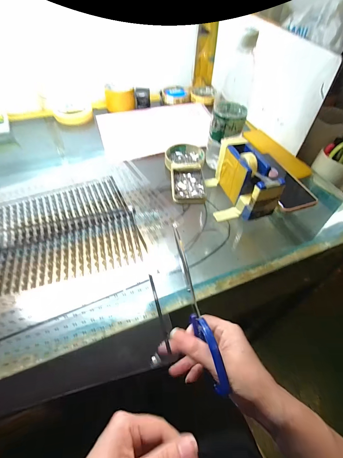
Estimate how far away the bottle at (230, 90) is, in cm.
42.0
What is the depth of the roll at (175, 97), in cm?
69.7
